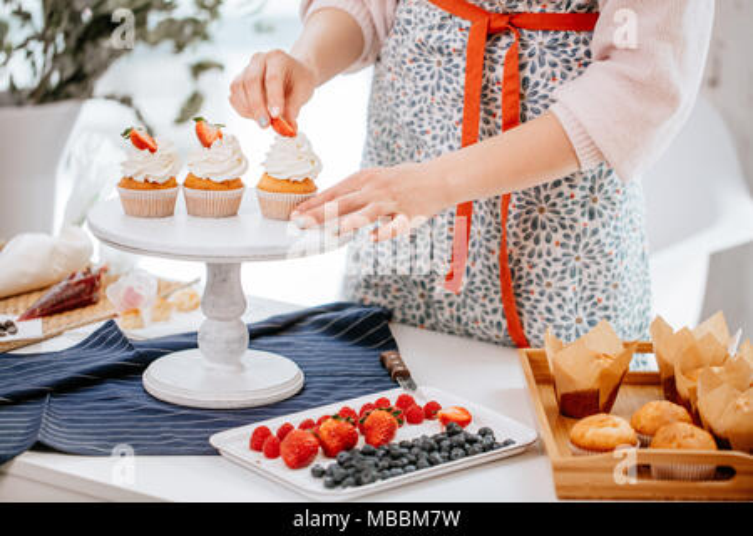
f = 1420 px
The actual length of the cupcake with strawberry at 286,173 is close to 0.09 m.
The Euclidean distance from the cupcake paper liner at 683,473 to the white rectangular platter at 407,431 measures 0.27 m.
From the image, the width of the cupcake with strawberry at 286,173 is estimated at 0.05 m.
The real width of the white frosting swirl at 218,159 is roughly 0.06 m.
